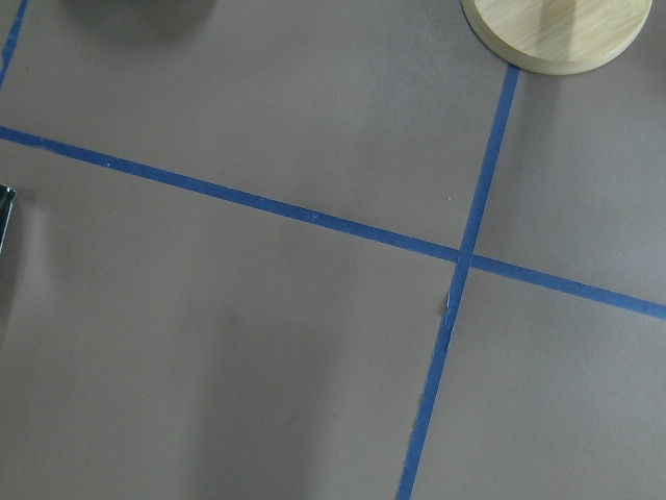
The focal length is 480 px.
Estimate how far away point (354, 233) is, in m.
0.372
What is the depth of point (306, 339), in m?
0.365
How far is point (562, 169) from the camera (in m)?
0.374
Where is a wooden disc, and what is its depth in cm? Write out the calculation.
Location: (552, 36)
Opposite edges: (480, 37), (635, 37)
Apparent size = 635 − 480 = 155 px
Physical size ≈ 11.9 cm
Distance from the camera = focal length × physical size ÷ apparent size = 480 × 11.9 ÷ 155 = 36.9 cm
